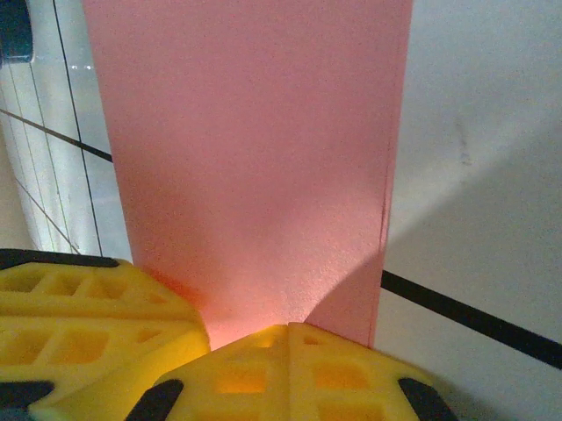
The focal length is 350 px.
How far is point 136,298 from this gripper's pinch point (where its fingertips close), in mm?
44

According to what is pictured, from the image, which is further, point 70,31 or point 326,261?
point 70,31

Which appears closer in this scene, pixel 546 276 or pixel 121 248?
pixel 546 276

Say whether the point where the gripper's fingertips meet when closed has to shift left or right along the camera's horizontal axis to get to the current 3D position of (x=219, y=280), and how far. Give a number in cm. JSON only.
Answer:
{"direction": "left", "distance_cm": 2.1}

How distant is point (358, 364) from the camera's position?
6.9cm

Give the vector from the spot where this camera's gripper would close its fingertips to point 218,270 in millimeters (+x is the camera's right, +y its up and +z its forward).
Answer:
(-21, 17, 15)

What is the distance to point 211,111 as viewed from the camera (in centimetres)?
9.2

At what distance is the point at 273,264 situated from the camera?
0.089 meters

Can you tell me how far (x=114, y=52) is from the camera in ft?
0.389

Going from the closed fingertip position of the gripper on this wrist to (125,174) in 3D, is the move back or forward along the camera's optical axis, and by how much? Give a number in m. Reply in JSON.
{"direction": "forward", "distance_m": 0.045}

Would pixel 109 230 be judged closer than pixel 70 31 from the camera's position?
No

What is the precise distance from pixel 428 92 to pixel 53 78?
0.718 ft

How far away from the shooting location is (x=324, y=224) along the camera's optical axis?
0.073 meters

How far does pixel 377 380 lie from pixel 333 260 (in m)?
0.024

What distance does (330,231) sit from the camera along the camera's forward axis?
72mm

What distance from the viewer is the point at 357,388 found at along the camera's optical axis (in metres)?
0.066

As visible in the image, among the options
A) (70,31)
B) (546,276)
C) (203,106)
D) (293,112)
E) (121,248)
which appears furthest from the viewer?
(121,248)

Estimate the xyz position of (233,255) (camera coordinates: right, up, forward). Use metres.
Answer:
(-0.014, -0.012, 0.100)

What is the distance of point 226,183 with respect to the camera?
9.5cm

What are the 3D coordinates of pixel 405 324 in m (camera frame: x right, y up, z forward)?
(0.022, -0.020, 0.062)

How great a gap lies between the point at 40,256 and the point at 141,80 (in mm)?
63

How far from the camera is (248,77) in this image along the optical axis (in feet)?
0.258

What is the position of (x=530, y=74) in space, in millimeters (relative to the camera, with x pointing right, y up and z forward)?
(29, 16, 40)

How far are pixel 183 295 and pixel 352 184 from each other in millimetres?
84

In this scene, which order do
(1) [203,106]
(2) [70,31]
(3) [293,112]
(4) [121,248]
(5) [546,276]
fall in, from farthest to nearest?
(4) [121,248] → (2) [70,31] → (1) [203,106] → (3) [293,112] → (5) [546,276]

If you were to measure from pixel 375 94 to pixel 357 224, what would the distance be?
0.078ft

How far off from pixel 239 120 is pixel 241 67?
0.012m
